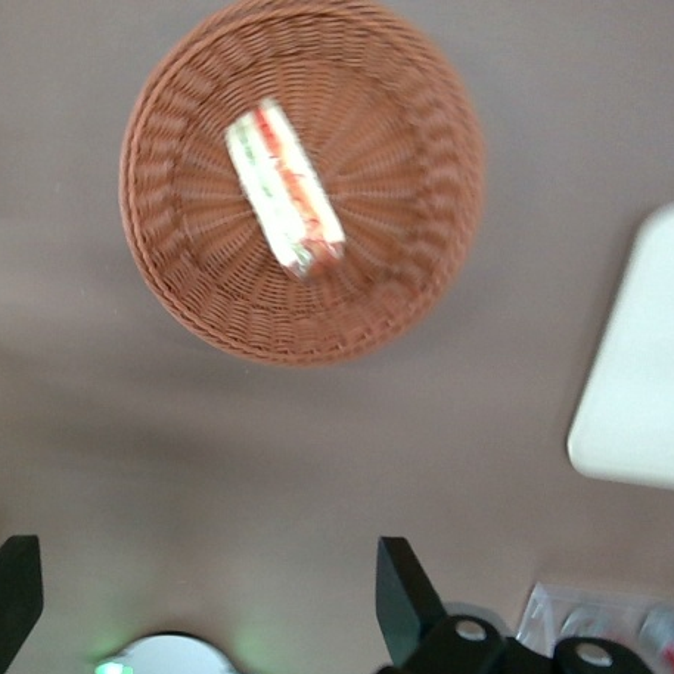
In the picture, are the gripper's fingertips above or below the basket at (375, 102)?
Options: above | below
below
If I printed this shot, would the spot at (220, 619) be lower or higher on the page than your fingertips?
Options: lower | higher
lower
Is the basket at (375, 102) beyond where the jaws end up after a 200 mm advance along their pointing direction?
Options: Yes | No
Yes
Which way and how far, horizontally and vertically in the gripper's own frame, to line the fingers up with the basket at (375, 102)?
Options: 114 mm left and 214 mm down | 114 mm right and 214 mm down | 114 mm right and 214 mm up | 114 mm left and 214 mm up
114 mm right and 214 mm up
